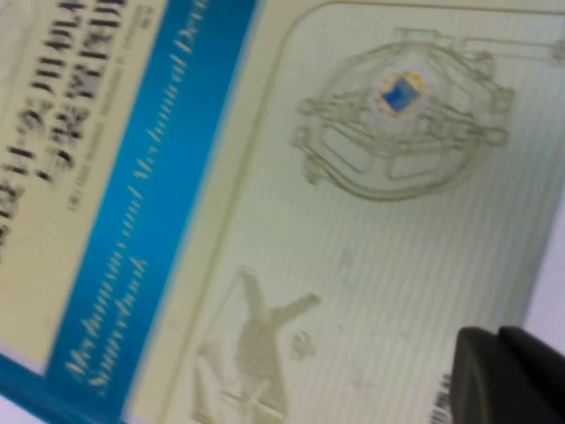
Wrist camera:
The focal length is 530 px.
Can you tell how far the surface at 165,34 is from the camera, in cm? 21.5 cm.
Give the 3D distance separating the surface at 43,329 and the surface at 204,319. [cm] 7.6 cm.
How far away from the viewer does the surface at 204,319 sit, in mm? 183 mm.
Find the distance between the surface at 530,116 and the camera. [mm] 150 mm.
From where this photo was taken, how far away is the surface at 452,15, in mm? 165 mm.
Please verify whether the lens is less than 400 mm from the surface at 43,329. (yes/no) Yes.
